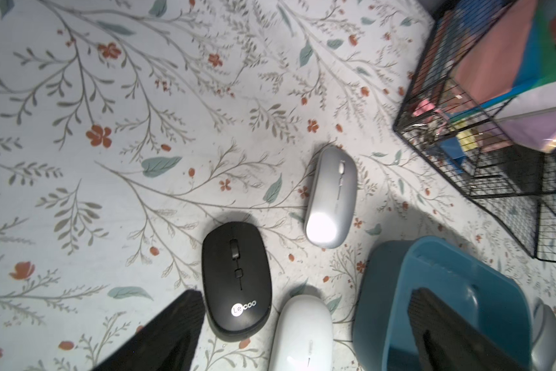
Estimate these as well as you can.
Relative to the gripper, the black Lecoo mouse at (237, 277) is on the left.
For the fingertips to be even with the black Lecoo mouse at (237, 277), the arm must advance 2.8 in.
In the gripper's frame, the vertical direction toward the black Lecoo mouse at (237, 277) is down.
